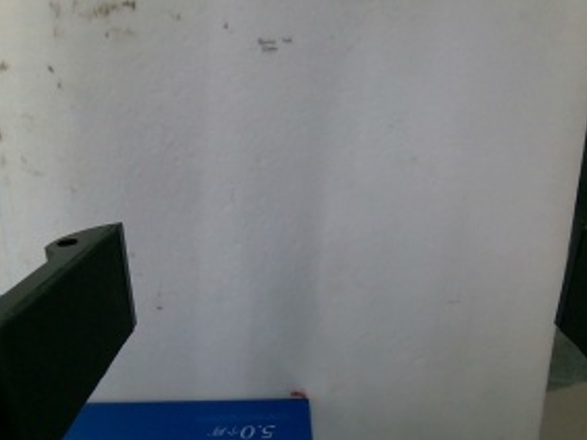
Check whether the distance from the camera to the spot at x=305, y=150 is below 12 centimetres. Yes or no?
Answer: no
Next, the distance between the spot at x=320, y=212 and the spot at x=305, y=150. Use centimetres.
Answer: The distance from the spot at x=320, y=212 to the spot at x=305, y=150 is 3.3 centimetres.
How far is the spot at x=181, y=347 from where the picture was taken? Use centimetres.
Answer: The spot at x=181, y=347 appears at a camera distance of 24.7 centimetres.
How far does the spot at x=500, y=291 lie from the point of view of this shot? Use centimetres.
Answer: The spot at x=500, y=291 appears at a camera distance of 24.5 centimetres.
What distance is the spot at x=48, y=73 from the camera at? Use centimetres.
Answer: The distance between the lens and the spot at x=48, y=73 is 21.6 centimetres.
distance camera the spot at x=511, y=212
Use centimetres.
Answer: The estimated depth of the spot at x=511, y=212 from the camera is 23.6 centimetres.
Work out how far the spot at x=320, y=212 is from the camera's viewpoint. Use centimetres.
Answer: From where the picture was taken, the spot at x=320, y=212 is about 23.3 centimetres away.
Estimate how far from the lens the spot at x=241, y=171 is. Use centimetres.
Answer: The distance between the lens and the spot at x=241, y=171 is 22.8 centimetres.
